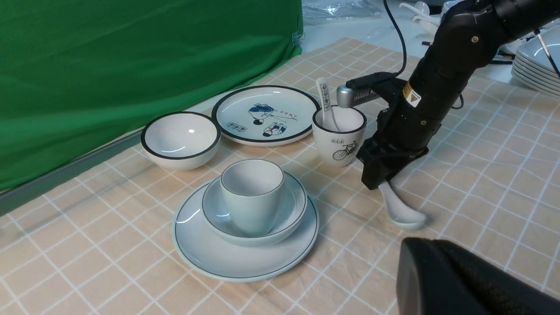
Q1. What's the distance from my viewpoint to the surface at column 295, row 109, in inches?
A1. Depth: 28.4 in.

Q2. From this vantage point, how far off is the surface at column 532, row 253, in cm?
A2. 47.2 cm or so.

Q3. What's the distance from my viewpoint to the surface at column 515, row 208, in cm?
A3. It's roughly 53.0 cm from the lens.

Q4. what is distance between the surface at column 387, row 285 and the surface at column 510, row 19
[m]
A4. roughly 0.291 m

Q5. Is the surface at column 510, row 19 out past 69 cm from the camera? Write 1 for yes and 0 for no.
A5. 0

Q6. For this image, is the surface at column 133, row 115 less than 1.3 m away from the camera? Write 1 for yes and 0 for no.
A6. 1

